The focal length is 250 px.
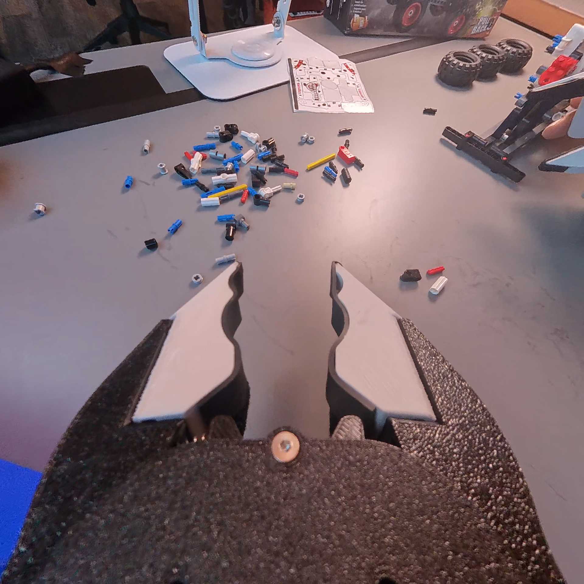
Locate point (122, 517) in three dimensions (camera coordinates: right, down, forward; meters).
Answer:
(-0.029, 0.039, 0.042)

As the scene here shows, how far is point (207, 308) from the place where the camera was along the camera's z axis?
9.8 centimetres

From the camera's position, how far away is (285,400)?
6.34 inches

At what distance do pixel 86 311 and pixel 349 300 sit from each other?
0.192 metres

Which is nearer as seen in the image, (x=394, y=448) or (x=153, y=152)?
(x=394, y=448)

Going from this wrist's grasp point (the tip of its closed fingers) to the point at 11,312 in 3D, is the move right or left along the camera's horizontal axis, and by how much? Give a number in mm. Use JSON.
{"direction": "left", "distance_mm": 202}

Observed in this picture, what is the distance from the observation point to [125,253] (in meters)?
0.205

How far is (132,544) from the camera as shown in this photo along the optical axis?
0.040 metres

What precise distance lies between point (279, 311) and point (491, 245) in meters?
0.210

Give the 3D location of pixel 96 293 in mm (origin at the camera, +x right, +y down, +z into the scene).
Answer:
(-149, 1, 187)

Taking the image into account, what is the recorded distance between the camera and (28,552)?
0.042 m

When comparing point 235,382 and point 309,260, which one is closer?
point 235,382

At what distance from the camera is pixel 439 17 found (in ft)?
1.347

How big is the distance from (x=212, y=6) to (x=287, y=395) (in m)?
3.193

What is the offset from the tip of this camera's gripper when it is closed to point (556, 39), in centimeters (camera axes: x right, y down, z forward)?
(25.9, -23.2, 8.7)

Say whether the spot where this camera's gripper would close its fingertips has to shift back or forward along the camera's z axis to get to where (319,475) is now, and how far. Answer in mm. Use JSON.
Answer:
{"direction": "back", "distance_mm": 105}

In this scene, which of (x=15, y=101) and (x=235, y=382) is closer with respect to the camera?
(x=235, y=382)

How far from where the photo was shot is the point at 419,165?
278mm

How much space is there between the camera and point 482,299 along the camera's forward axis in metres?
0.203

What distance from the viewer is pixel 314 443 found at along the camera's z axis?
53 millimetres

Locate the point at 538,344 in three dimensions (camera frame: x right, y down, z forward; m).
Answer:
(0.189, 0.040, 0.188)

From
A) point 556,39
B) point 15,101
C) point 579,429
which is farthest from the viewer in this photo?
point 15,101

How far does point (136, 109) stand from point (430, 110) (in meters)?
0.372

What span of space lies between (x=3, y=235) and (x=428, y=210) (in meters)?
0.382

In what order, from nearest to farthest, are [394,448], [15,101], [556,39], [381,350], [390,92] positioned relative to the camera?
[394,448] → [381,350] → [556,39] → [15,101] → [390,92]

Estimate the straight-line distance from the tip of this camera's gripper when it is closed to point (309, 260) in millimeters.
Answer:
62

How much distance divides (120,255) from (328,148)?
0.242 metres
